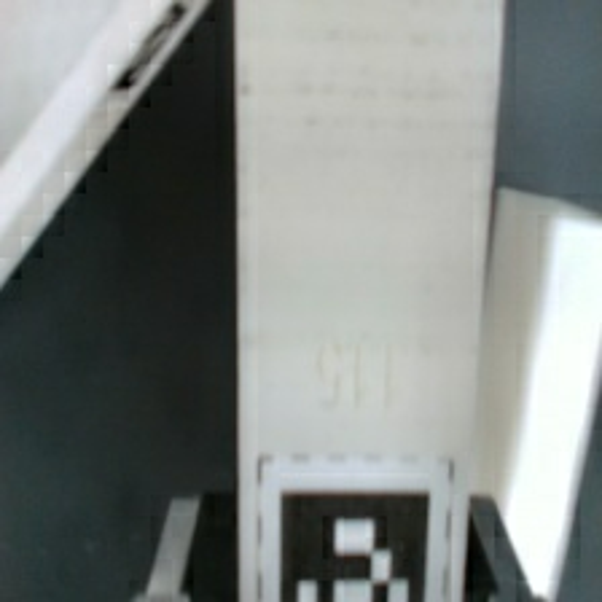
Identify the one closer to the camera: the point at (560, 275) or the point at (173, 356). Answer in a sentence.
It's the point at (560, 275).
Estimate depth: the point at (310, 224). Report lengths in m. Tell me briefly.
0.061 m or so.
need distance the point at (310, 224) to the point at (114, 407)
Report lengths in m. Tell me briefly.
About 0.101 m apart.
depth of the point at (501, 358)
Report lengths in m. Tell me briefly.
Depth: 0.132 m.
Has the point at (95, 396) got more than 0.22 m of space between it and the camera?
No.
